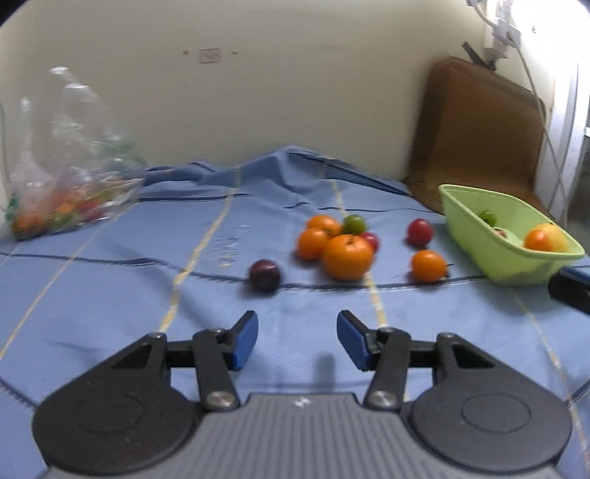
**Tell me how far it is between the brown cushion @ (479, 136) and the red tomato @ (419, 231). Round it.**
32 cm

**Range to the brown cushion @ (479, 136)? Round it.**
40 cm

**Would the red tomato @ (419, 231) be more than 20 cm from the camera in this shot?**
yes

**Estimate depth: the green basket @ (509, 267). Round it.**
21 cm

**the point at (326, 24) vs the dark plum @ (264, 275), which is further away**
the point at (326, 24)

**whats closer to the camera the point at (329, 415) or the point at (103, 170)**
the point at (329, 415)

**Along the viewing direction, how far away is the point at (207, 80)? Round it.**
34 cm

